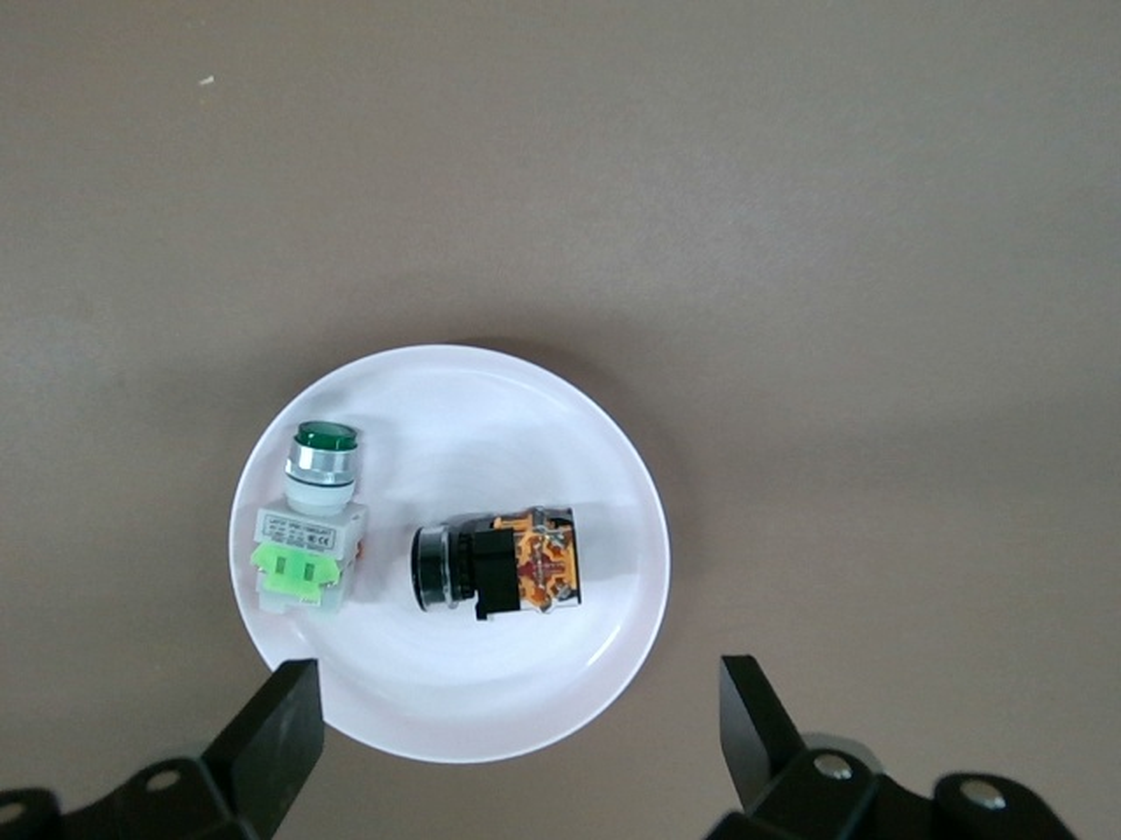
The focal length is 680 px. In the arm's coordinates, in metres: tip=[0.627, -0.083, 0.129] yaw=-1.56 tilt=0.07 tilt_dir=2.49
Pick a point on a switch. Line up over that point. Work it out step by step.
Switch: at (505, 569)
Where the gripper would land: (546, 520)
Gap right in the image ≈ -0.016 m
Gap up in the image ≈ -0.018 m
Image right, in the arm's axes = (cos(yaw), sin(yaw)) = (cos(-1.56), sin(-1.56)) = (0.011, -1.000)
Image up, in the arm's axes = (-sin(yaw), cos(yaw)) = (1.000, 0.011)
Move = gap right · image right + gap up · image up = -0.016 · (0.011, -1.000) + (-0.018) · (1.000, 0.011) = (-0.018, 0.016) m
Target = tip + move = (0.627, -0.083) + (-0.018, 0.016) = (0.609, -0.067) m
Distance to move = √((-0.018)² + 0.016²) = 0.024 m
Lined up already (within 0.02 m)? 0.024 ≥ 0.02, so no
